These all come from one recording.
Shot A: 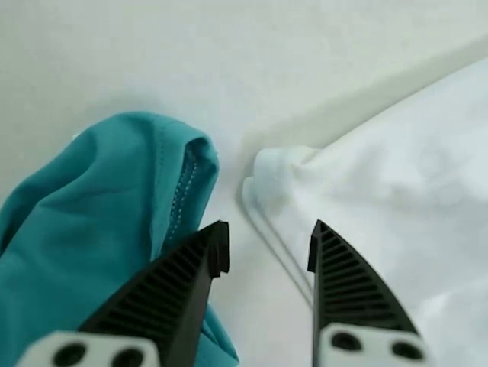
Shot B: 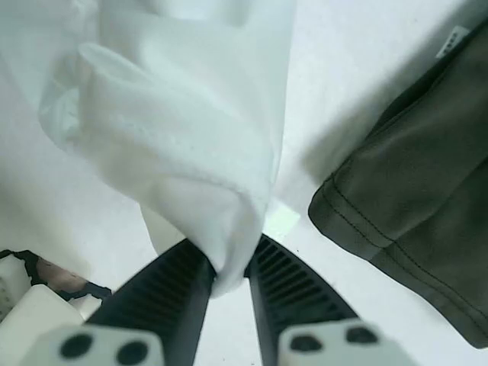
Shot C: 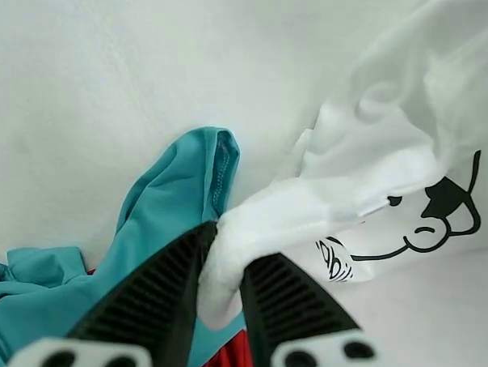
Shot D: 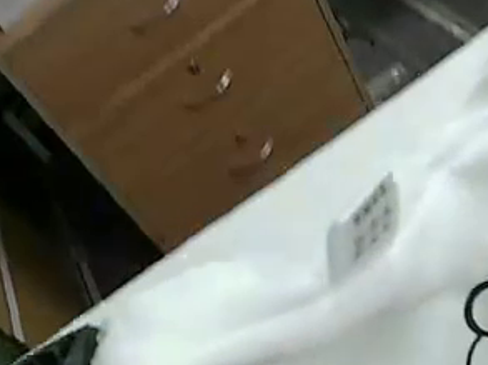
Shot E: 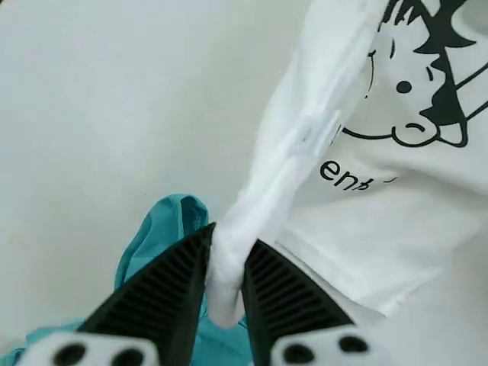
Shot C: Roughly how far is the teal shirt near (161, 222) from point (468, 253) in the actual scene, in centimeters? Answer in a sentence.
A straight line from the teal shirt near (161, 222) to point (468, 253) would be 20.7 cm long.
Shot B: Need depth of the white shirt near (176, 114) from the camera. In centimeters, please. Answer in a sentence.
From where the picture was taken, the white shirt near (176, 114) is about 12.8 cm away.
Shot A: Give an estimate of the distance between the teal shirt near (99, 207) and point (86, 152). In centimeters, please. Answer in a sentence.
The distance of the teal shirt near (99, 207) from point (86, 152) is about 2.3 cm.
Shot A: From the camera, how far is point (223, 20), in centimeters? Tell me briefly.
The distance between the lens and point (223, 20) is 12.8 cm.
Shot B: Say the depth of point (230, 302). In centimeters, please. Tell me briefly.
The depth of point (230, 302) is 21.8 cm.
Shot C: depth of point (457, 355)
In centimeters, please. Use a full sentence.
The distance between the camera and point (457, 355) comes out to 25.1 cm.
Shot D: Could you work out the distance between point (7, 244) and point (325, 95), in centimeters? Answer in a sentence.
The vector from point (7, 244) to point (325, 95) has a length of 90.8 cm.
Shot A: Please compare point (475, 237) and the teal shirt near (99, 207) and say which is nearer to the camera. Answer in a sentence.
From the camera's viewpoint, the closer of point (475, 237) and the teal shirt near (99, 207) is the teal shirt near (99, 207).
